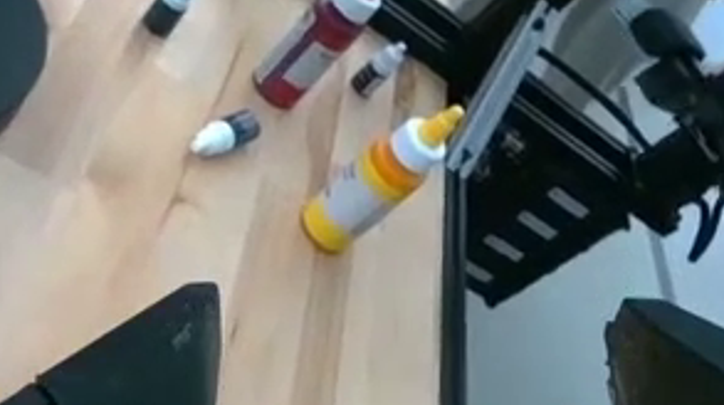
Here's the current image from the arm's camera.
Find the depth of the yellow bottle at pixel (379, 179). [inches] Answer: approximately 17.0 inches
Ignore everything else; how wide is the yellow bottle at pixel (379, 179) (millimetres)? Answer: approximately 32 millimetres
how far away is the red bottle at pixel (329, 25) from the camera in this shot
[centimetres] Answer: approximately 47.5 centimetres
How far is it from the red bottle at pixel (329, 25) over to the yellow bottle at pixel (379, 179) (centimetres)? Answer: approximately 10.5 centimetres
